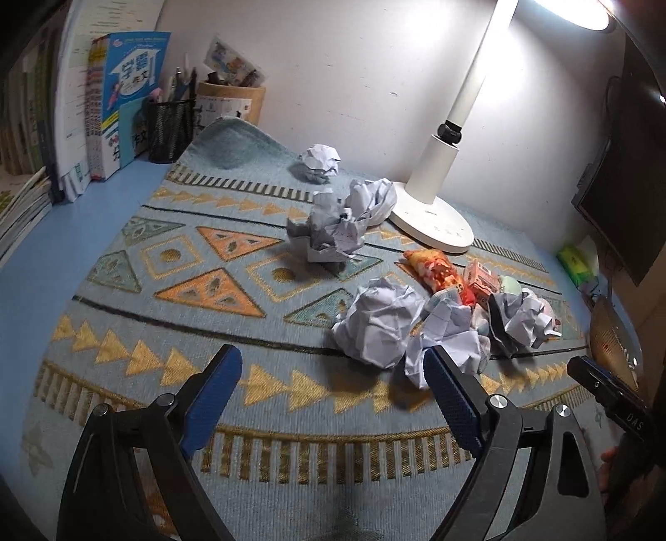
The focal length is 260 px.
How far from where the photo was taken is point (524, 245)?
1.448 ft

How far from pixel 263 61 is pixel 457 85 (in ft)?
0.986

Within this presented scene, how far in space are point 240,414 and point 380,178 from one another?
1.307 ft

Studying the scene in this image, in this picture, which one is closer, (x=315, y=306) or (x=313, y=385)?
(x=313, y=385)

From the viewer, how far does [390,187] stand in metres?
0.270

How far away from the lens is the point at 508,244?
40.8 cm

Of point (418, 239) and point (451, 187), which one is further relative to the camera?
point (451, 187)

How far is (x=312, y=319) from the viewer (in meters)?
0.183

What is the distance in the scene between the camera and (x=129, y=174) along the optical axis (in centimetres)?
25.4

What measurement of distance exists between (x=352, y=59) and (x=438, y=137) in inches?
6.79

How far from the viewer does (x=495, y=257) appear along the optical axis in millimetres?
349

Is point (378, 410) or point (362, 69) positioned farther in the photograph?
point (362, 69)

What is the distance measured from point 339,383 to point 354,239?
0.110 meters

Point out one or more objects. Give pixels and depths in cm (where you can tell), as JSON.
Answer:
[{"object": "tan paper tub", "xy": [230, 105], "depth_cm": 24.5}, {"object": "black mesh pen cup", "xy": [170, 130]}, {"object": "patterned blue mat", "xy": [208, 291], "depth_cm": 17.3}]

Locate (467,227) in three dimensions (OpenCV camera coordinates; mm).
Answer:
(210, -75, 345)

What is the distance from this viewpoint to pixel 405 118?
33.4cm

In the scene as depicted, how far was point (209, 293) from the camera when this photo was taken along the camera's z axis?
0.565 feet

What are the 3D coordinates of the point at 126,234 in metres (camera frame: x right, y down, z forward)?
(-0.194, -0.041, 0.184)
